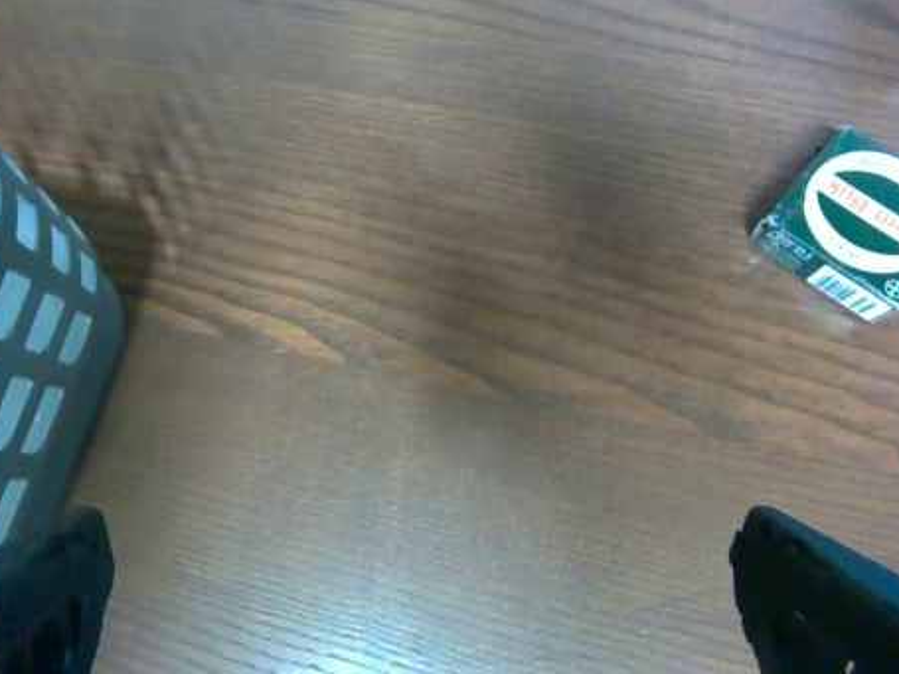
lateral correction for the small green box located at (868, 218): right
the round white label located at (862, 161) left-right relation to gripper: right
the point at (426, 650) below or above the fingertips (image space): below
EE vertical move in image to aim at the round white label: up
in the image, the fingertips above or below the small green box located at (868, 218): below
